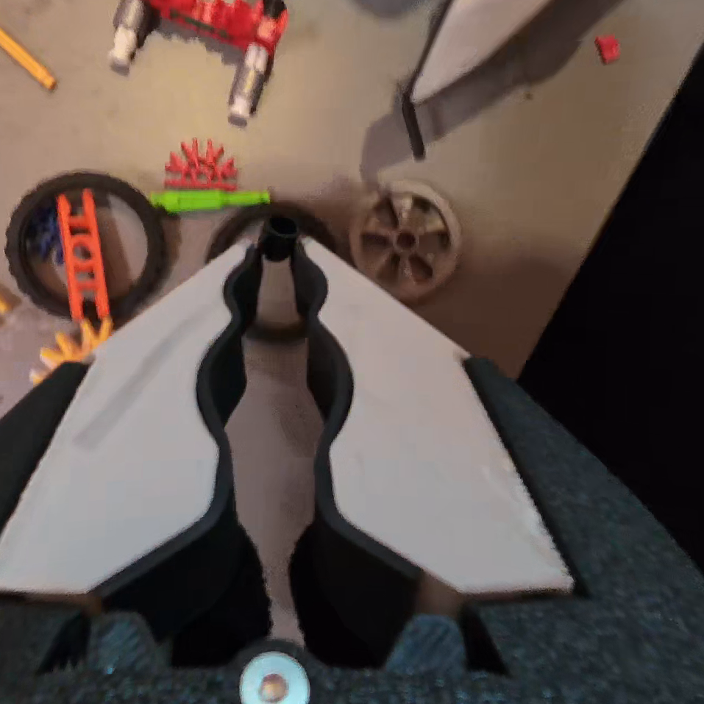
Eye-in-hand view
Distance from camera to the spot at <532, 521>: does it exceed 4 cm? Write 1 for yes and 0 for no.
1

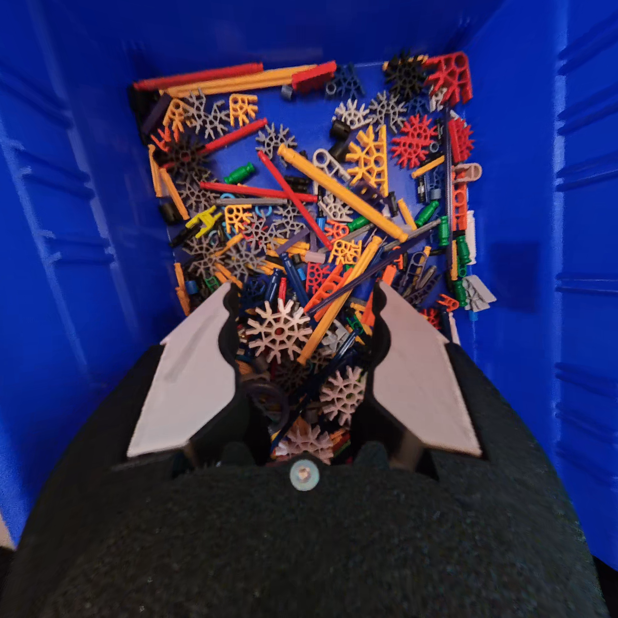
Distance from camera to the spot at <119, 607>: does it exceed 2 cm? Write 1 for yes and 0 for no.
1

